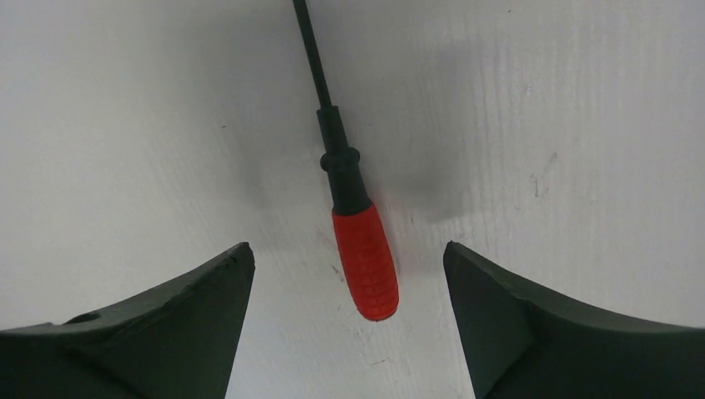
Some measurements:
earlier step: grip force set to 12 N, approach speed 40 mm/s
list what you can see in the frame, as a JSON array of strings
["thin tool with red and black handle", "pale surface", "two dark gripper fingers"]
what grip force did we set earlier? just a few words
12 N
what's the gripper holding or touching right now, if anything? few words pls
nothing, jaws are open
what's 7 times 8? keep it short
56
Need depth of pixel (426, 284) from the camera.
0.181 m
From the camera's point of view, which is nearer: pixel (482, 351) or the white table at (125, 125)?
pixel (482, 351)
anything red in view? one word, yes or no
Yes
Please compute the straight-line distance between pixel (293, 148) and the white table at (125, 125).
0.073 m
